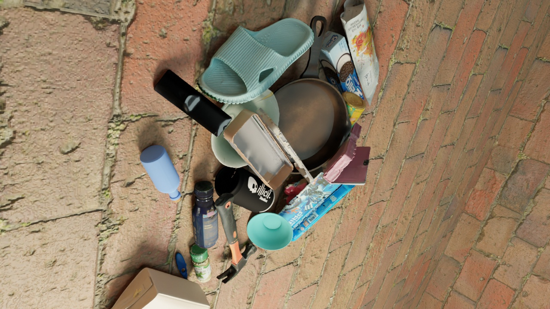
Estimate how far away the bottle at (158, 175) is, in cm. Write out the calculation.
Endpoints: (148, 146), (176, 201)
Physical size ~ 11.6 cm
Size in the image = sqrt((176 - 148)**2 + (201 - 146)**2) = 62 px
Focal length ~ 390 px
Depth = focal length * physical size / size in the image = 390 * 11.6 / 62 = 73.0 cm
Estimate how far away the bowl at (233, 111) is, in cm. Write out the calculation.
Endpoints: (270, 90), (217, 159)
Physical size ~ 17.9 cm
Size in the image = sqrt((270 - 217)**2 + (159 - 90)**2) = 87 px
Depth = focal length * physical size / size in the image = 390 * 17.9 / 87 = 80.2 cm
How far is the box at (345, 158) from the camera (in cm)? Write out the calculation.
Endpoints: (355, 123), (355, 184)
Physical size ~ 16.2 cm
Size in the image = 184 - 123 = 61 px
Depth = focal length * physical size / size in the image = 390 * 16.2 / 61 = 103.6 cm
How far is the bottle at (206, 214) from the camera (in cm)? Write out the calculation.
Endpoints: (203, 180), (207, 248)
Physical size ~ 15.0 cm
Size in the image = sqrt((207 - 203)**2 + (248 - 180)**2) = 68 px
Depth = focal length * physical size / size in the image = 390 * 15.0 / 68 = 86.0 cm
